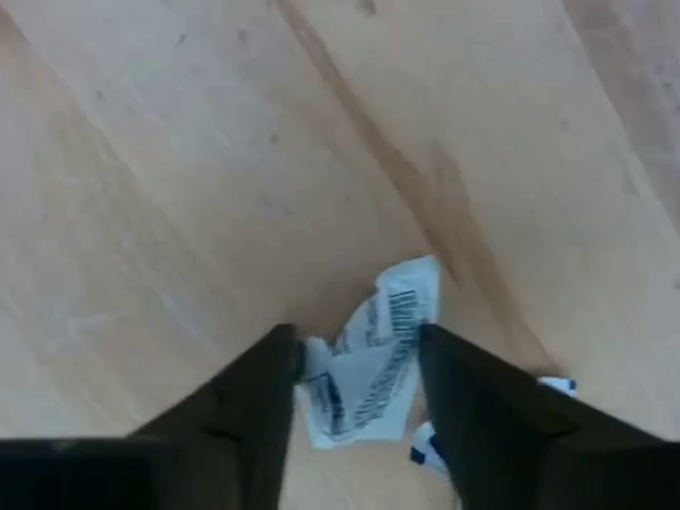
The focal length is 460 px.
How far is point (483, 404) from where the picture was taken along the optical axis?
7.5 centimetres

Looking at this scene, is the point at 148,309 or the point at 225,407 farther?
the point at 148,309

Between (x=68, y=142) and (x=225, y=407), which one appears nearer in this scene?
(x=225, y=407)

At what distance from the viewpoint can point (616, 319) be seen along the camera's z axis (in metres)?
0.108

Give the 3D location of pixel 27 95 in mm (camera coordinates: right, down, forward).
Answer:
(-65, -33, 91)

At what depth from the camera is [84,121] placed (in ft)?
0.306

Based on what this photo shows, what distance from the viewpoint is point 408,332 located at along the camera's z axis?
0.102 m

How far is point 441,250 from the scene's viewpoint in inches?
4.03

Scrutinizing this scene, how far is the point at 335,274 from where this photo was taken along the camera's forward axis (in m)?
0.103

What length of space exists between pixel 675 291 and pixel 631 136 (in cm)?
3.7

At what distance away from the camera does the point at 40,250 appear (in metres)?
0.100

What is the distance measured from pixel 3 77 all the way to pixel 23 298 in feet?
0.159

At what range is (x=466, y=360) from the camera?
0.084 meters

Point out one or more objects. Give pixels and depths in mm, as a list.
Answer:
- crumpled white packet (369, 353): 99 mm

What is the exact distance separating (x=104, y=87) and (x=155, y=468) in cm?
8.4

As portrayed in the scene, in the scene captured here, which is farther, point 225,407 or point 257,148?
point 257,148

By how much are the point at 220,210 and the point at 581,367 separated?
0.300 ft

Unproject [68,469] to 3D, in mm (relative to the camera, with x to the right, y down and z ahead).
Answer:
(-21, 17, 34)
